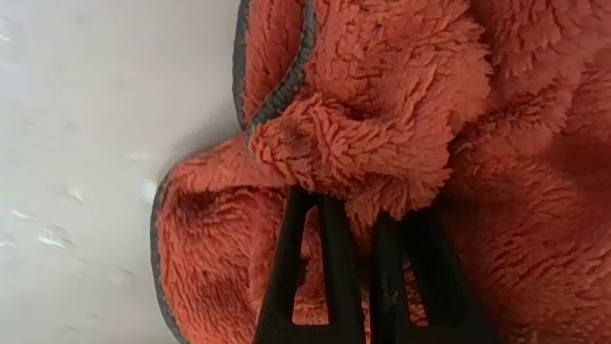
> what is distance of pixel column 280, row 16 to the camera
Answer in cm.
approximately 12.6cm
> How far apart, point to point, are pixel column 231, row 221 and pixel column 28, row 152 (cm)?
approximately 5.7cm
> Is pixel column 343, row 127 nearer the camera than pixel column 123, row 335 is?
yes
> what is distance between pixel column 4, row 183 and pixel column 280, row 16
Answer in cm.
approximately 8.4cm
